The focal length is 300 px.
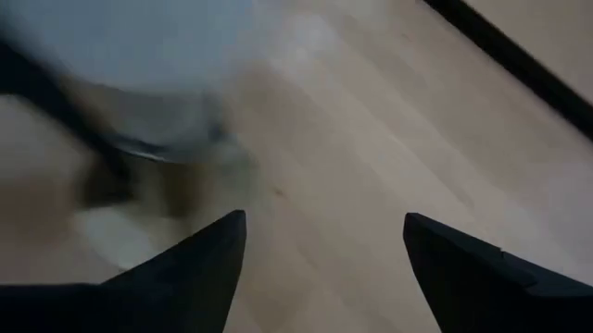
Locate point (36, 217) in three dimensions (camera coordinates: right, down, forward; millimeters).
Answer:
(-138, 26, 157)

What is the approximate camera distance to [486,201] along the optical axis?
0.24 m

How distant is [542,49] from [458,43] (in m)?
0.13

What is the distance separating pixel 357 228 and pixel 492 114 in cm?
20.8

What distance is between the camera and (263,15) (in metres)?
0.29

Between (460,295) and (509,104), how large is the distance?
1.033 ft

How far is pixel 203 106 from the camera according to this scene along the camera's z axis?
8.56 inches

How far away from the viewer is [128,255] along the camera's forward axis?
0.16 meters

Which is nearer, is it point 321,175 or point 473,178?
point 321,175

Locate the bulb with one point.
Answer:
[139, 55]

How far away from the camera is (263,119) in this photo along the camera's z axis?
0.23 meters

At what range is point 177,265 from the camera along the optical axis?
0.07 meters

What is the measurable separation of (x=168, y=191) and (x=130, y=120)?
0.06 meters

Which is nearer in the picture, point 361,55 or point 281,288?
point 281,288

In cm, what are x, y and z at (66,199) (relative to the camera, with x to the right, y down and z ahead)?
(-12.9, 1.7, 16.5)

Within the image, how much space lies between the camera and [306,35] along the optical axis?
286 mm

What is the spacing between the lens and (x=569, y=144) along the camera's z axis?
307 millimetres

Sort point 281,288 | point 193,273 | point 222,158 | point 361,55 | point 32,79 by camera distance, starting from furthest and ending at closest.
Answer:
point 361,55 → point 222,158 → point 281,288 → point 32,79 → point 193,273
